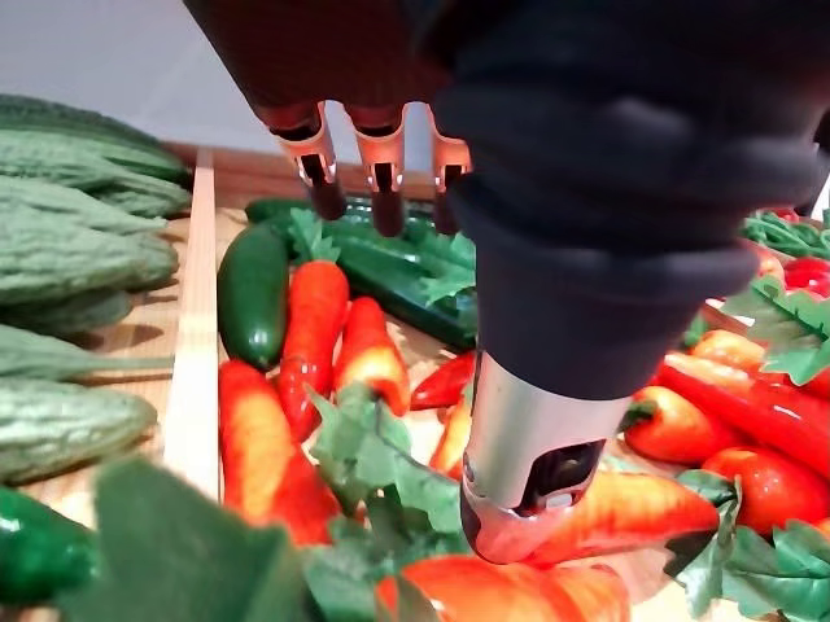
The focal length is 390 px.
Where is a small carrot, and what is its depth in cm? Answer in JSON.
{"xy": [318, 294], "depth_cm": 25.5}
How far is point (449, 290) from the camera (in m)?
0.270
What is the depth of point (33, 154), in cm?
26.5
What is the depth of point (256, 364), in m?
0.222
